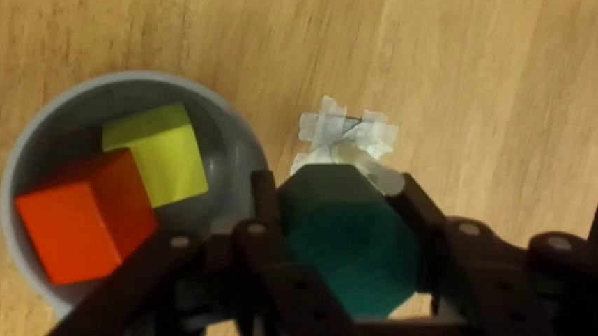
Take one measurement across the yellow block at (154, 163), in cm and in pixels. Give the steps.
True size ≈ 3.9 cm
Edge pixels: (140, 112), (166, 204)
Size in the image = sqrt((166 - 140)^2 + (204 - 112)^2) = 96 px
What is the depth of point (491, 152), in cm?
25.2
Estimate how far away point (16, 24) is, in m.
0.20
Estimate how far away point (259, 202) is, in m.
0.14
